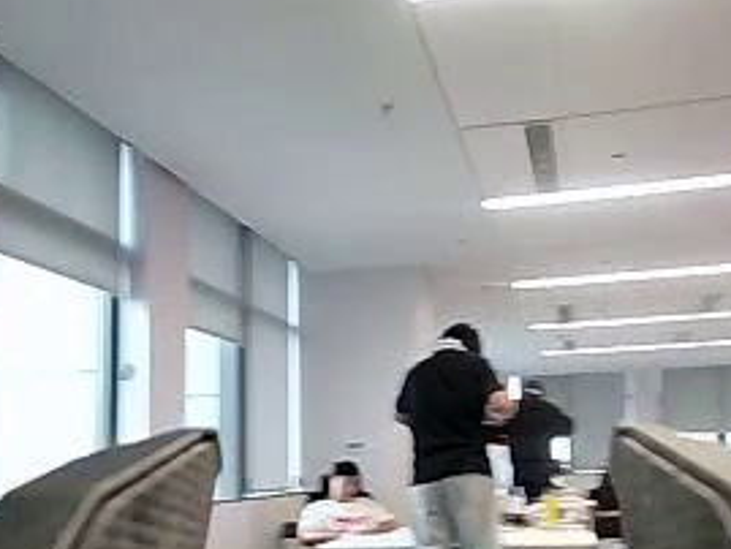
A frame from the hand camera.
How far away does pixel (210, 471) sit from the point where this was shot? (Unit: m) 0.096 metres.
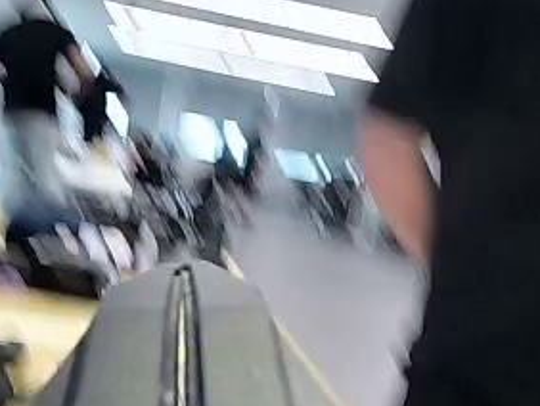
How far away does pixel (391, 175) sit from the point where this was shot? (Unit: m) 0.756 metres.
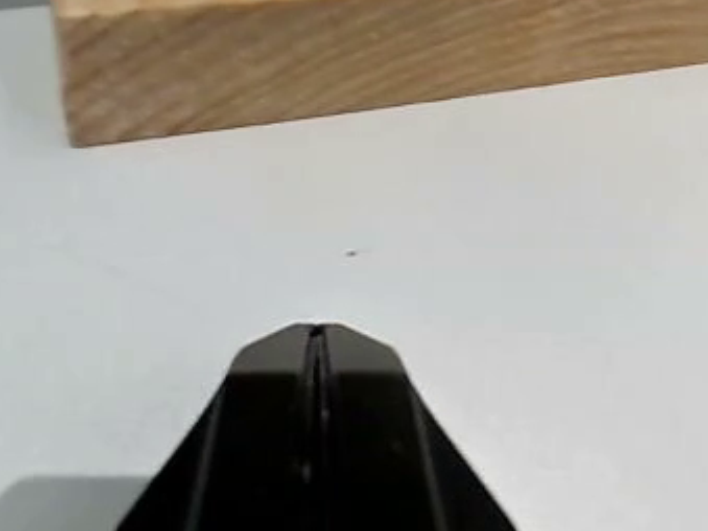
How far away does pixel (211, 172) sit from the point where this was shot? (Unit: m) 0.130 metres.
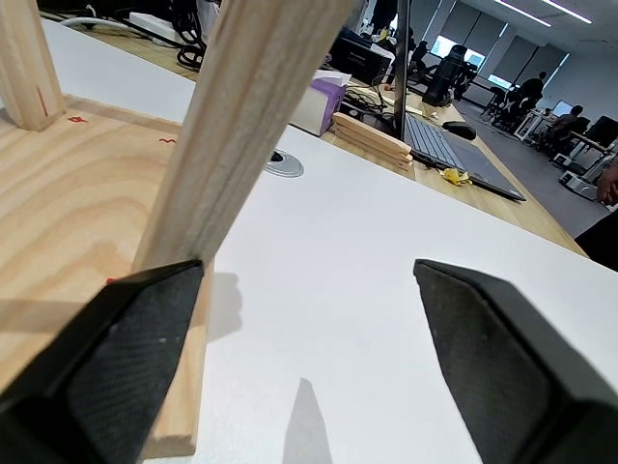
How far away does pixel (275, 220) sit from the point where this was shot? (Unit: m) 0.235 metres.
